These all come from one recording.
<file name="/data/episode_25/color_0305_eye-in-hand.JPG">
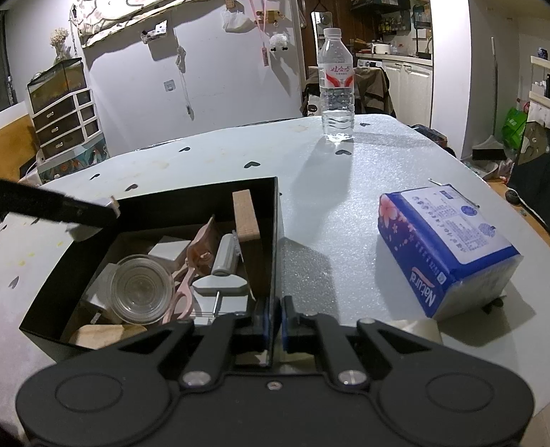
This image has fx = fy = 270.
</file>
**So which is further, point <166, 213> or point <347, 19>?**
point <347, 19>

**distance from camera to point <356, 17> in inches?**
97.6 in

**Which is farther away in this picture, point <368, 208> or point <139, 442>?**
point <368, 208>

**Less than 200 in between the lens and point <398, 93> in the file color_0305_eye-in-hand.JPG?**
yes

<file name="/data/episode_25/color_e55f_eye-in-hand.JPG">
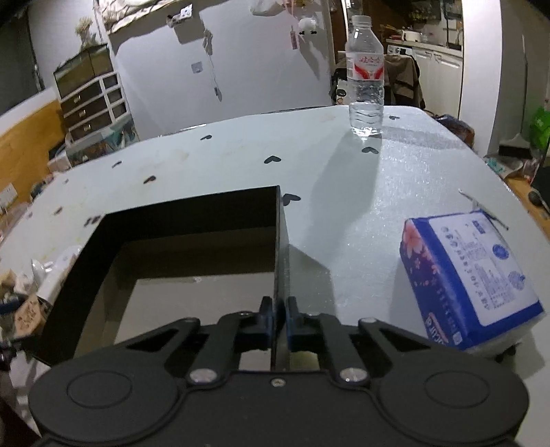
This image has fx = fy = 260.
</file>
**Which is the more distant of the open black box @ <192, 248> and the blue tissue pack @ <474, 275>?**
the open black box

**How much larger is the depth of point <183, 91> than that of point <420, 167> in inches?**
31.3 in

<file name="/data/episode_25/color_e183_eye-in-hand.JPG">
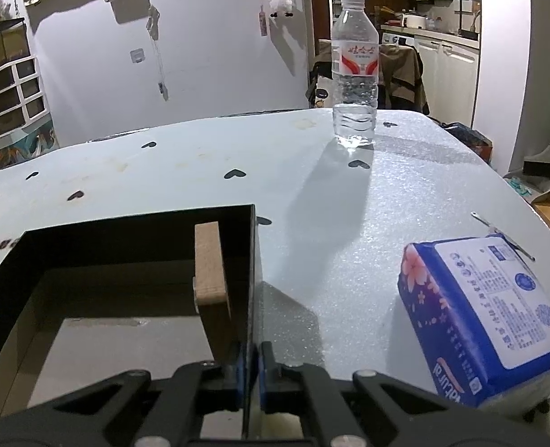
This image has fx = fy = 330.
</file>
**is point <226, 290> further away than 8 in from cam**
no

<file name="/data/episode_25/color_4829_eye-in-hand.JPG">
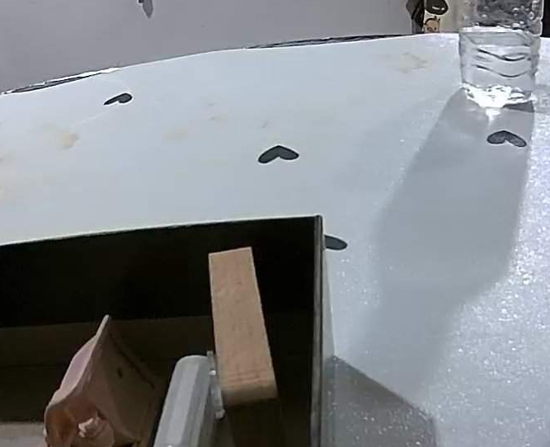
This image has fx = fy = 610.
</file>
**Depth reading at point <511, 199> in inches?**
13.3 in

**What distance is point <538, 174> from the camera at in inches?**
14.2 in

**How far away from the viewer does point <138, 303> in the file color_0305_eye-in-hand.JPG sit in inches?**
7.1 in

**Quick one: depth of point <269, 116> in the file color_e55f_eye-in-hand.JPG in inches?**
21.7 in

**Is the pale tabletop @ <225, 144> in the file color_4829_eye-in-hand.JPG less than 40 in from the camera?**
yes

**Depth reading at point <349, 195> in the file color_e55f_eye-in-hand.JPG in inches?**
11.7 in

